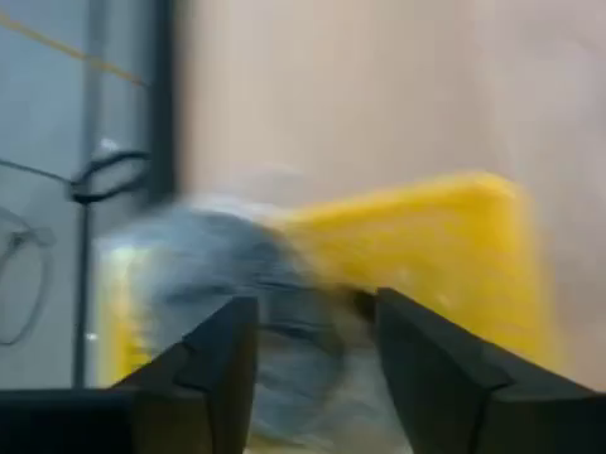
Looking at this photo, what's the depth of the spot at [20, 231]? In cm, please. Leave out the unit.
159.7
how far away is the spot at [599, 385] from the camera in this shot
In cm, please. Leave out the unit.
14.4
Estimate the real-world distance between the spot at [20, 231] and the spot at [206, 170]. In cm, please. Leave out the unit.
175.8
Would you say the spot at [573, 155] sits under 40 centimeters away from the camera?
Yes
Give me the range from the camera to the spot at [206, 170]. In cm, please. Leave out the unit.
23.0
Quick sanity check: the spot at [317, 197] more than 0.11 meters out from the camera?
Yes
